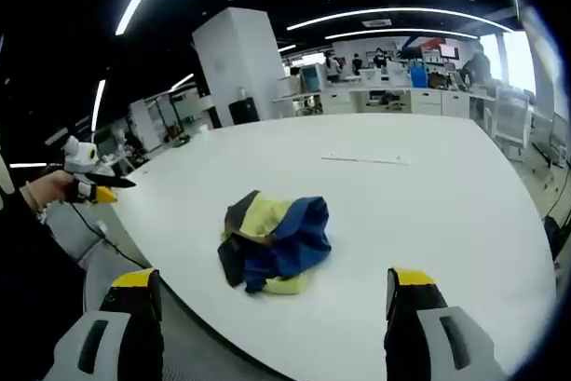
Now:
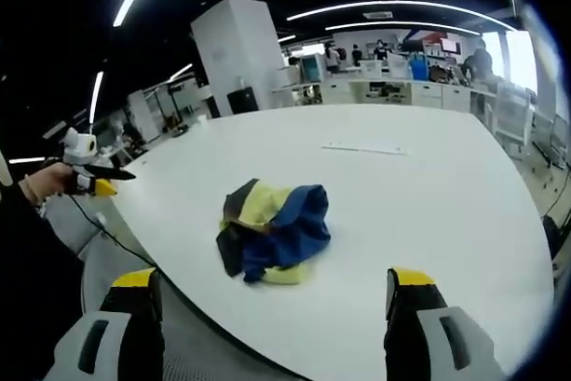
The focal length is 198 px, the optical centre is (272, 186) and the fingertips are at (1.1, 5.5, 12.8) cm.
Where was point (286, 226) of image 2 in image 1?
[286, 238]
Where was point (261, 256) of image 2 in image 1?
[262, 267]
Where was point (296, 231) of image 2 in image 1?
[296, 242]
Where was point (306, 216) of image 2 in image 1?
[307, 228]
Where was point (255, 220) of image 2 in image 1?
[256, 231]
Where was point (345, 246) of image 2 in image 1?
[345, 256]
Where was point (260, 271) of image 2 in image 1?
[261, 282]
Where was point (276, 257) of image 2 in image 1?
[276, 268]
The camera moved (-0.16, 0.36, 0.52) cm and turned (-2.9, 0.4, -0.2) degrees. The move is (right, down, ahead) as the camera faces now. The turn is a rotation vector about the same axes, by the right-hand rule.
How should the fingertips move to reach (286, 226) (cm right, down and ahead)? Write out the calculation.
Match in image 1: (286, 238)
Lens distortion: small
Corrected for the turn = (286, 238) rotated by (2.9, -0.4, 0.2) degrees = (284, 227)
Shift in x = 284 - 286 = -2 px, too small to triangulate
Depth ~ 29.3 cm
Right of the camera ~ 2.0 cm
Down from the camera ~ 6.1 cm
Offset = (right, down, depth) - fingertips = (2.0, 6.1, 29.3) - (1.1, 5.5, 12.8) = (0.9, 0.6, 16.5) cm
Between the fingers? no
